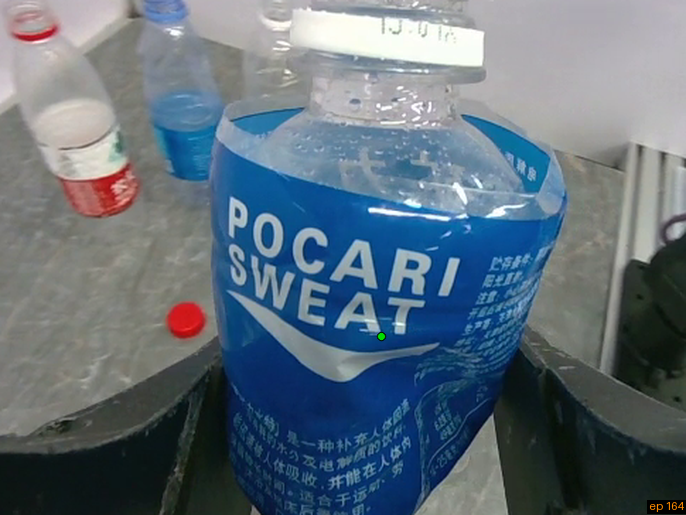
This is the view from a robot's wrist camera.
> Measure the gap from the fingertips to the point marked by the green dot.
0.07 meters
